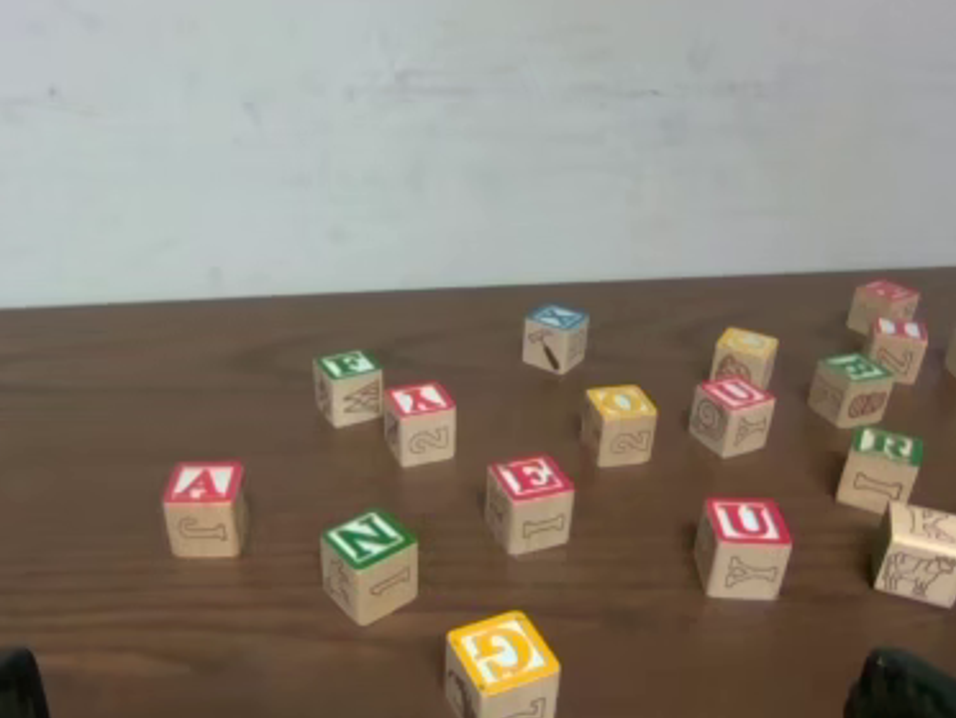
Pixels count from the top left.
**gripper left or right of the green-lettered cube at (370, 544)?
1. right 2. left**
1.

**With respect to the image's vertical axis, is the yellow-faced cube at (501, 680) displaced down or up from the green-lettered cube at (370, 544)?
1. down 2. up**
1.

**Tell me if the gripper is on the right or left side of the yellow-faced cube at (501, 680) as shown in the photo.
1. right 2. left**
2.

